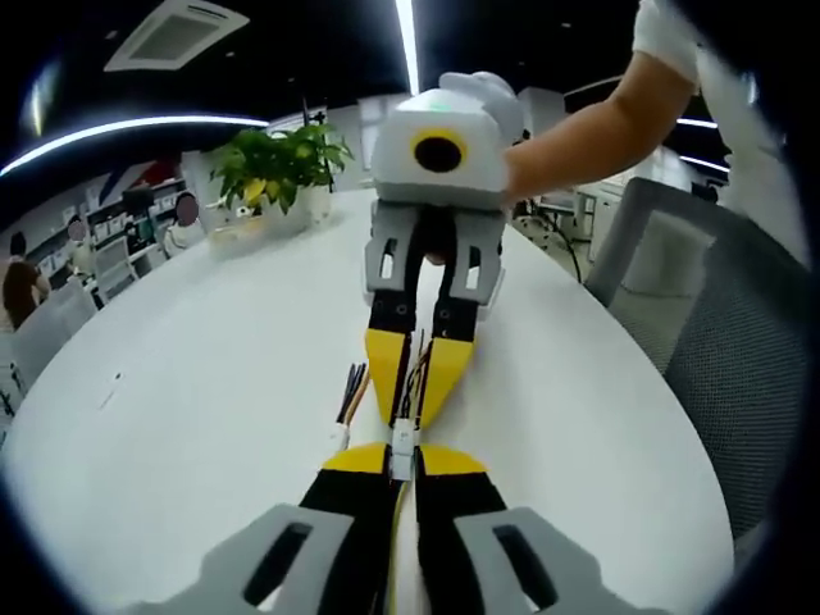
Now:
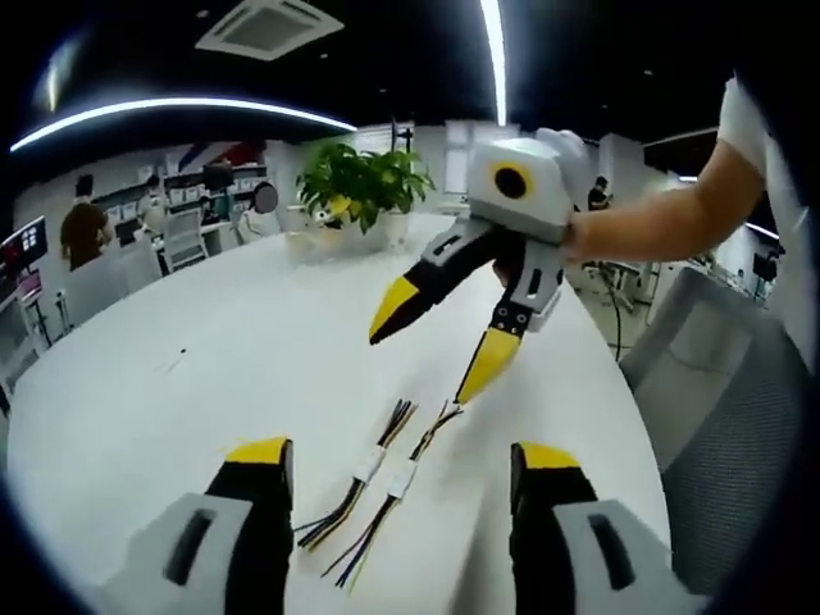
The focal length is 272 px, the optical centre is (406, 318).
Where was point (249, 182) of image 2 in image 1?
[169, 199]
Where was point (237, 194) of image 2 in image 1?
[159, 214]
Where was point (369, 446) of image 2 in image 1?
[328, 428]
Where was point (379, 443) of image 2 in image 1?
[339, 421]
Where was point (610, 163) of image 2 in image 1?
[531, 117]
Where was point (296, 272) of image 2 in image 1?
[223, 268]
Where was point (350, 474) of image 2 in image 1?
[314, 469]
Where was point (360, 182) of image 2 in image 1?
[274, 162]
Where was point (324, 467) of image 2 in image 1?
[282, 467]
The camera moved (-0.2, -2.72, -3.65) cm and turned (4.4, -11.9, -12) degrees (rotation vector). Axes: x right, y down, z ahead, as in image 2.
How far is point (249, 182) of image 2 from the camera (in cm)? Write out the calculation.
Match in image 1: (169, 199)
Lens distortion: too large to triangulate
Depth ≈ 452.8 cm
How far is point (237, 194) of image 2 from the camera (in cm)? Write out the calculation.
Match in image 1: (159, 214)
Lens distortion: too large to triangulate
Depth ≈ 435.9 cm
